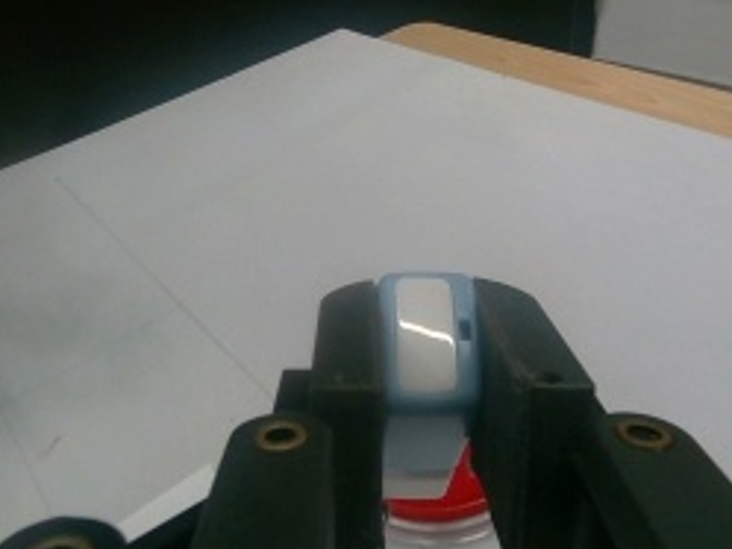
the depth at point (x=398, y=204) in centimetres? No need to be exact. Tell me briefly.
Estimated at 36cm.

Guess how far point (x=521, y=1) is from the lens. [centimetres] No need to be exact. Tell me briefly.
133cm, roughly.

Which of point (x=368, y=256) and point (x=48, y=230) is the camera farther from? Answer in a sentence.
I'd go with point (x=48, y=230).

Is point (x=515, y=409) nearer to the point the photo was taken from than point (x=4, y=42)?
yes

